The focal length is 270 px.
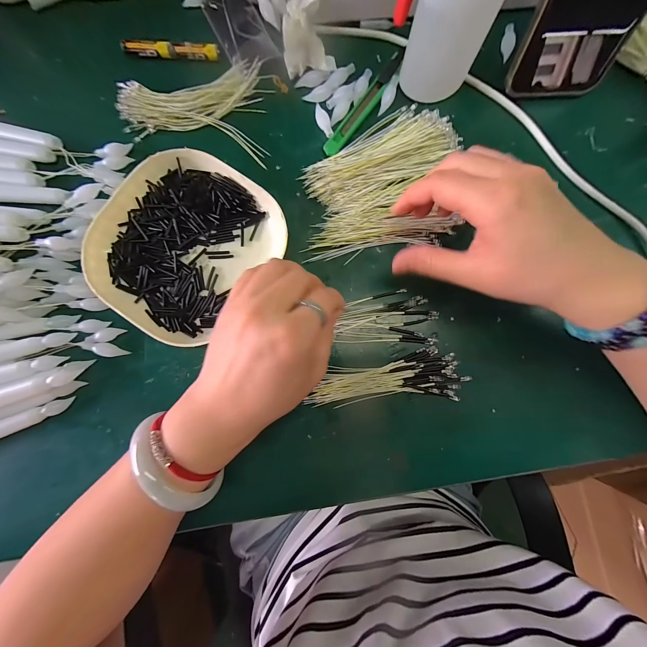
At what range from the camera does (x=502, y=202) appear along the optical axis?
5.61 inches

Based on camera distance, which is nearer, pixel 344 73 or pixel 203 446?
pixel 203 446

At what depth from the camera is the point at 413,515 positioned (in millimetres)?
298

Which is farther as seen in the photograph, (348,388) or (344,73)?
(344,73)

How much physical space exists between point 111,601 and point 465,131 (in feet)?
1.446

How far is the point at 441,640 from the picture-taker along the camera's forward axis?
17.6 cm

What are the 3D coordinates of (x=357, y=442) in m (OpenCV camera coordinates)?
(0.027, 0.093, 0.215)

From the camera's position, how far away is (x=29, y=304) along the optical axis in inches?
8.65

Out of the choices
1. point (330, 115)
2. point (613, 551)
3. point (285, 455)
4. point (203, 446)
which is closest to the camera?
point (203, 446)

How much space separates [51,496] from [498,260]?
36.8cm

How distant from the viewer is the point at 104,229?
0.725 ft

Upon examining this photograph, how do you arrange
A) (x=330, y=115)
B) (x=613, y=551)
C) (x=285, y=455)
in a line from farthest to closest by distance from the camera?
1. (x=613, y=551)
2. (x=330, y=115)
3. (x=285, y=455)

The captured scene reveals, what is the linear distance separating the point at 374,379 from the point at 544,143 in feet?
0.820

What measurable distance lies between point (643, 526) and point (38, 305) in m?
1.004

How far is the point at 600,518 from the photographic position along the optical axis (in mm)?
625

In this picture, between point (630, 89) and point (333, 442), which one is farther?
point (630, 89)

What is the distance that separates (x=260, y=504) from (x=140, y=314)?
0.566 ft

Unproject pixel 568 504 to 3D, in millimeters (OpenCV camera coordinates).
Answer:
(636, 471, 712)

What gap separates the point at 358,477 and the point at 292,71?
0.344 m

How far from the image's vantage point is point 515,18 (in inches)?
9.42

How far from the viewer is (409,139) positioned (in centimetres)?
22.3

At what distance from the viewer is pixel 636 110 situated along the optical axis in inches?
9.46

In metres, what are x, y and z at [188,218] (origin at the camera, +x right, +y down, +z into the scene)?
(-0.110, -0.086, 0.224)
